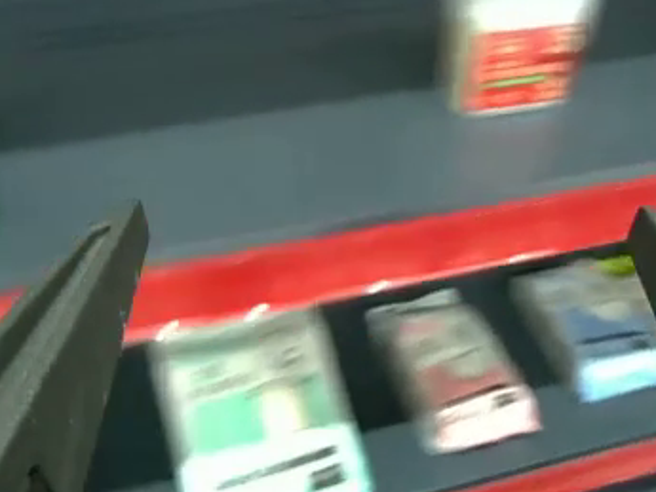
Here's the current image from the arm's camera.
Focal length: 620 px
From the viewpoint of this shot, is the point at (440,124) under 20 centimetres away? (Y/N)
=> N
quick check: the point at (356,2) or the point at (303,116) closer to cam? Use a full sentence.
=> Looking at the point at (356,2) and the point at (303,116), what sits nearer the lens is the point at (303,116).
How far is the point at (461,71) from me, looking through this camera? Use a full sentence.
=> The point at (461,71) is at a depth of 44.9 centimetres.
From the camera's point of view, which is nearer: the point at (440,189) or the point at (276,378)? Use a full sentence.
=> Between the point at (276,378) and the point at (440,189), the nearer to the camera turns out to be the point at (440,189).
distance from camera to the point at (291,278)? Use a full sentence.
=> The range from the camera to the point at (291,278) is 37.9 centimetres.
